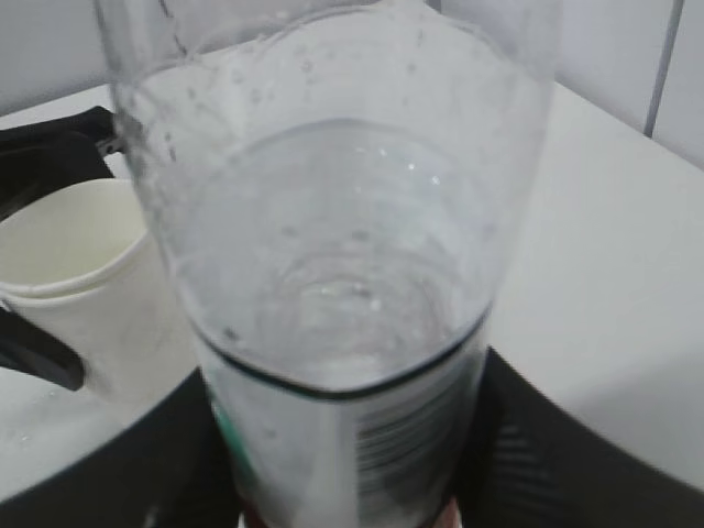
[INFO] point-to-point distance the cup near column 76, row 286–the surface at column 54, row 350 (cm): 3.6
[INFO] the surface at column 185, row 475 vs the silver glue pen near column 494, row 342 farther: No silver glue pen in this image
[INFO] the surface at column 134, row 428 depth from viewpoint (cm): 7.9
